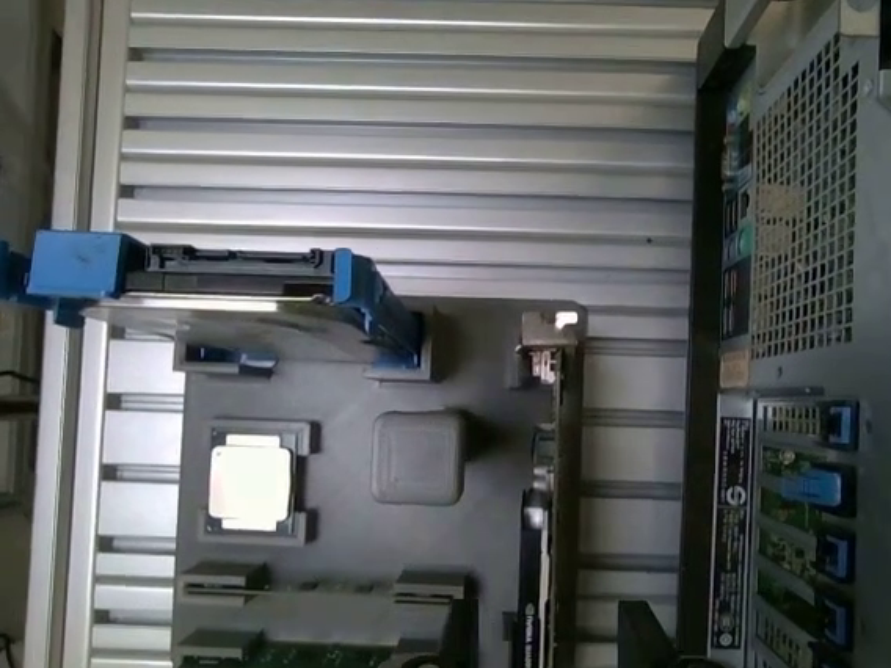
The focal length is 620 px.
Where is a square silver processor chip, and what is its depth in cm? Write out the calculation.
Location: (248, 474)
Edge pixels: (249, 530), (252, 441)
Span in the image = √((252 - 249)² + (530 - 441)²) = 89 px
True span ≈ 4.7 cm
Distance = focal length · true span / span in the image = 620 · 4.7 / 89 = 32.7 cm
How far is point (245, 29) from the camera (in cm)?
35.7
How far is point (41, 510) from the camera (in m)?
0.343
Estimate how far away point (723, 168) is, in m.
0.321
